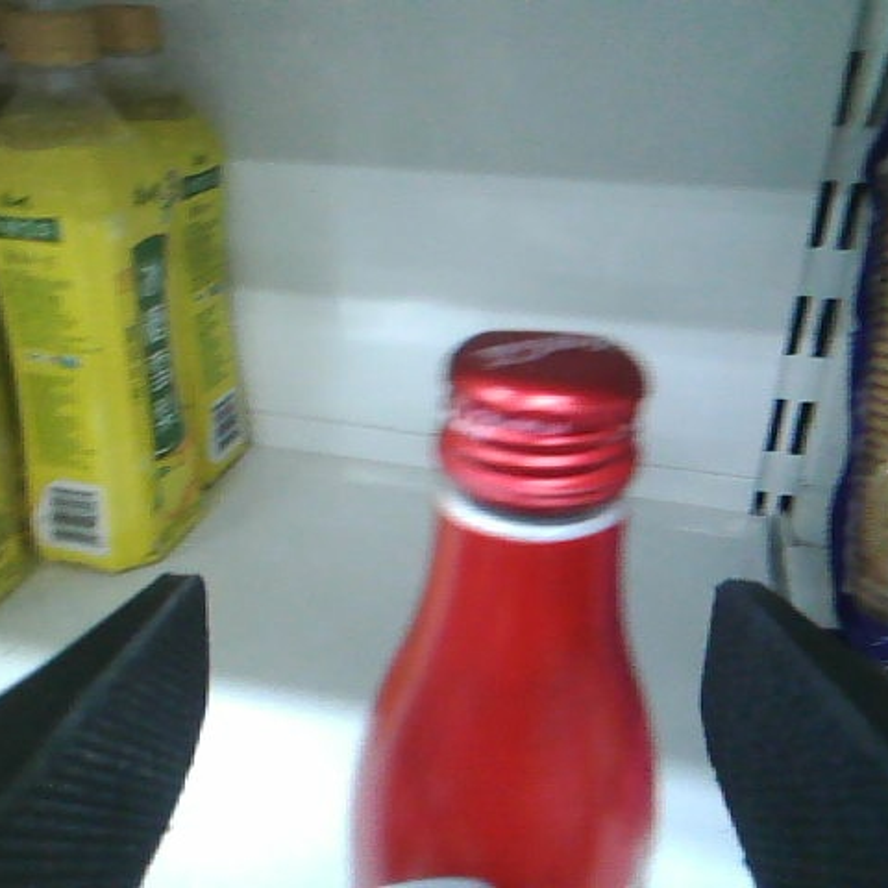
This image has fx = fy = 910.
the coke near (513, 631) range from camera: 12.6 cm.
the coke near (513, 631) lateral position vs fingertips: Right by 0.6 cm.
